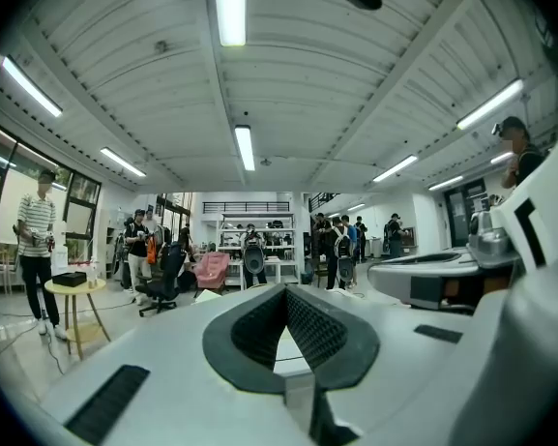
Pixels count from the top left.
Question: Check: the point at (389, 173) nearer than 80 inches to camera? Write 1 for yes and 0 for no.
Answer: 0

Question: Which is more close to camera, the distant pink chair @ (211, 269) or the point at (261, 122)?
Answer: The point at (261, 122) sits closer.

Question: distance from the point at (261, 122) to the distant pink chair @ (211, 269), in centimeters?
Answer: The distance is about 301 centimeters.

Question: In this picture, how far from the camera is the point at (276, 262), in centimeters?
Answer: 279 centimeters from the camera.

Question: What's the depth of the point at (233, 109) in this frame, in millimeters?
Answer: 1578 millimeters.

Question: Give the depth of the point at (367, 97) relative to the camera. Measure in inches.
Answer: Close to 51 inches.

